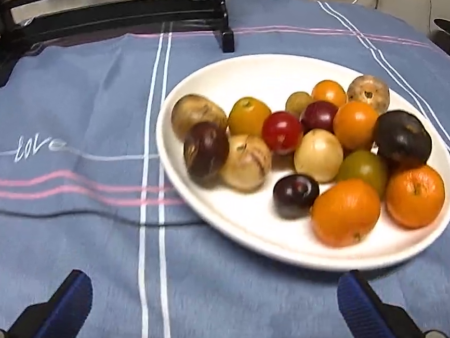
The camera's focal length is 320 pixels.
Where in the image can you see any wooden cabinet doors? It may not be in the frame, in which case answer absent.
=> absent
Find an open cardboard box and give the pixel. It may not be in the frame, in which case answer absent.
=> absent
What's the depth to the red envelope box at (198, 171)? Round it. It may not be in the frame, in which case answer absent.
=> absent
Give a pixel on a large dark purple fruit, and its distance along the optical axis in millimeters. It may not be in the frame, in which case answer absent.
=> (403, 138), 176 mm
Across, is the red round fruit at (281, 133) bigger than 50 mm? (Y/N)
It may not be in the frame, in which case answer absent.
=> N.
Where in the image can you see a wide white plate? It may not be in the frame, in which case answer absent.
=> (245, 216)
